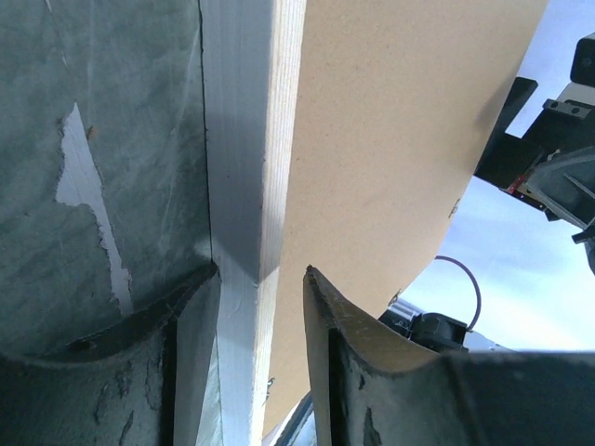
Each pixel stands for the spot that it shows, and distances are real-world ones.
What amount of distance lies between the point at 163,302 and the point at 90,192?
0.110 feet

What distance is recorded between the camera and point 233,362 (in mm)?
177

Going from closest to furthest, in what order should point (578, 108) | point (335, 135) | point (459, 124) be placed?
point (335, 135), point (459, 124), point (578, 108)

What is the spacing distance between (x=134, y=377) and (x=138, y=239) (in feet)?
0.17

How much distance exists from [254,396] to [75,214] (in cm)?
14.0

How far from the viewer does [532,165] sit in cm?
38.1

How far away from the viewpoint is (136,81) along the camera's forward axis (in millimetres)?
84

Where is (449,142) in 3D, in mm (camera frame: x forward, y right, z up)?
(304, 112, 60)

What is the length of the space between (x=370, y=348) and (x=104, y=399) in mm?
46

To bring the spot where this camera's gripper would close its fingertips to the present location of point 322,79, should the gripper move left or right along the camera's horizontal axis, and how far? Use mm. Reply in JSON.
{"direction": "right", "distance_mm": 23}

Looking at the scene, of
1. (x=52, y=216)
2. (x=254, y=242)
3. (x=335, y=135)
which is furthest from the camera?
(x=335, y=135)

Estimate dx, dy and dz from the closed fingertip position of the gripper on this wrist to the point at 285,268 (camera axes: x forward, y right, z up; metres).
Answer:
(0.038, 0.009, -0.003)

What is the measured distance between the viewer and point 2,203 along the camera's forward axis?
68 millimetres

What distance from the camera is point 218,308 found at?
0.522ft

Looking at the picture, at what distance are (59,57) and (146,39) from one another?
0.02m

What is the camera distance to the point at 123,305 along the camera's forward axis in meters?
0.11

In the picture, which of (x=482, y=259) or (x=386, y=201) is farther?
(x=482, y=259)

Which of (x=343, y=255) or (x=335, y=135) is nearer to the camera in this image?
(x=335, y=135)

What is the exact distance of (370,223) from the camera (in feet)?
0.81

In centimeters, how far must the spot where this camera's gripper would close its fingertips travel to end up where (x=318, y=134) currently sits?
5.6

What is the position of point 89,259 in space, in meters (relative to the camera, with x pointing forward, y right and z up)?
(0.092, -0.049, -0.009)

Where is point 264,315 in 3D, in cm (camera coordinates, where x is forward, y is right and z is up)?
(15.6, -1.3, -3.6)

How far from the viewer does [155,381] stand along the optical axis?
0.233 feet

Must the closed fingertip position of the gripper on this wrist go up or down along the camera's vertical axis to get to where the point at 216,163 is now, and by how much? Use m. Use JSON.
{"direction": "up", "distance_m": 0.036}

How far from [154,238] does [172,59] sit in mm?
48

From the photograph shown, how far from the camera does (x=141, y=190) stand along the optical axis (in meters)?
0.10

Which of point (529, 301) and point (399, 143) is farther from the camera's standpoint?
point (529, 301)
